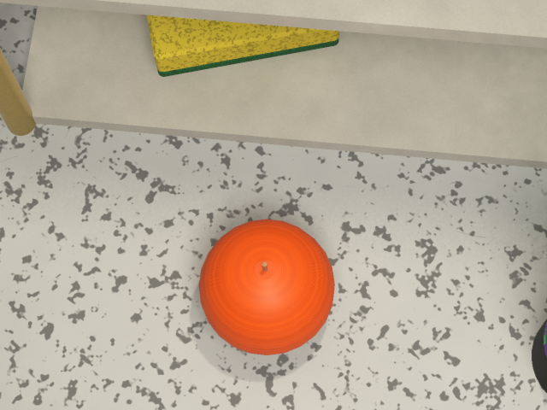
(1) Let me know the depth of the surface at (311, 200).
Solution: 30.1 inches
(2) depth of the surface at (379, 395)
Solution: 28.6 inches
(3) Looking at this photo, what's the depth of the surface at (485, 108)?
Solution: 30.3 inches
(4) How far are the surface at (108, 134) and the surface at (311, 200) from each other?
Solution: 5.1 inches
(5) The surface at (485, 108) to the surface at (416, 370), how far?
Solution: 6.4 inches
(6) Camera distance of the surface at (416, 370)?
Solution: 28.8 inches
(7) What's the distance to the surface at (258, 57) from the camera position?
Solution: 30.7 inches
